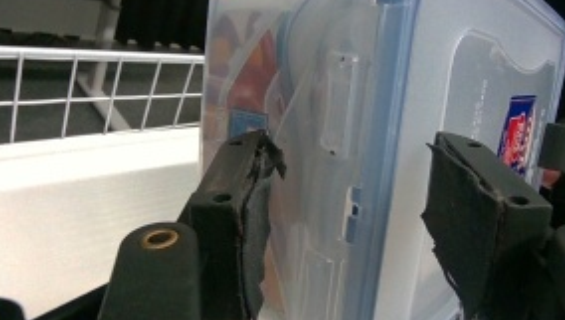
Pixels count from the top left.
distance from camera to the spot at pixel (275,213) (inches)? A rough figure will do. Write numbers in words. six inches
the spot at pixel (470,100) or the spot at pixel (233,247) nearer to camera the spot at pixel (233,247)
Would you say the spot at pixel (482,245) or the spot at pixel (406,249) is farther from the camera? the spot at pixel (406,249)
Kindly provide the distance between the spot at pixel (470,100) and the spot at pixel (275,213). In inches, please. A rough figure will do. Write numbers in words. three inches
